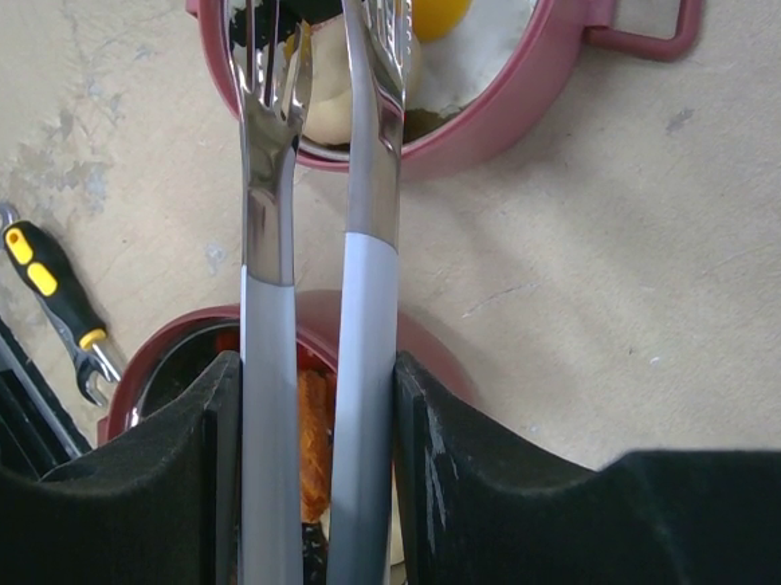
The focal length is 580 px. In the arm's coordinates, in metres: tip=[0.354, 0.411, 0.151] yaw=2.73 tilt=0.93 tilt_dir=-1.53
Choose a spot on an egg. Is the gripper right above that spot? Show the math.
Egg: pixel (471, 4)
Going straight down, the gripper lands at: (318, 374)
Offset right in the image ≈ 0.008 m
Offset up in the image ≈ 0.136 m
Image right, in the arm's axes = (cos(yaw), sin(yaw)) = (cos(2.73), sin(2.73)) = (-0.916, 0.400)
Image up, in the arm's axes = (-sin(yaw), cos(yaw)) = (-0.400, -0.916)
Move = offset right × image right + offset up × image up = 0.008 × (-0.916, 0.400) + 0.136 × (-0.400, -0.916) = (-0.062, -0.121) m
Target = tip + move = (0.354, 0.411) + (-0.062, -0.121) = (0.292, 0.290) m
Length of the move = √((-0.062)² + (-0.121)²) = 0.136 m
Lined up (within 0.02 m)? 0.136 ≥ 0.02, so no
